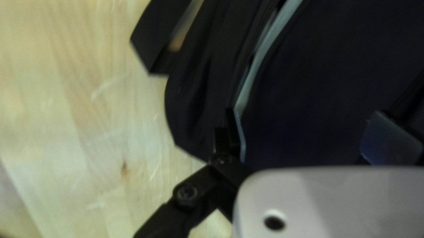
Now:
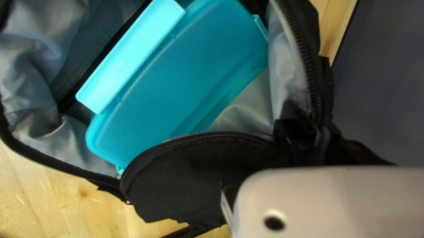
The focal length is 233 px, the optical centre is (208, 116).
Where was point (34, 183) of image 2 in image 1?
hidden
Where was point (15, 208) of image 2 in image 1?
hidden
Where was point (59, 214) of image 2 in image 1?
hidden
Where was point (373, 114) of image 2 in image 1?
out of view
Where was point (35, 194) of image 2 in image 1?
hidden
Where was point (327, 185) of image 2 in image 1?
on the gripper
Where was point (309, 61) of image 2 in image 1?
moved
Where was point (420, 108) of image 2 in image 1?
out of view
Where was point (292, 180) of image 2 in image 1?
on the gripper
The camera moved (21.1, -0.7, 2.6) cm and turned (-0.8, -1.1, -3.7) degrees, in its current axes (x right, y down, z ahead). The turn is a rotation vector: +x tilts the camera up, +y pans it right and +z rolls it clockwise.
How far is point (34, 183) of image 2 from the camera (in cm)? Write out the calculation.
Same point in image 1: hidden, so can't triangulate
Depth ≈ 29.7 cm
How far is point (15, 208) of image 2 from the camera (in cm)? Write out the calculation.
Same point in image 1: hidden, so can't triangulate
Depth ≈ 30.2 cm
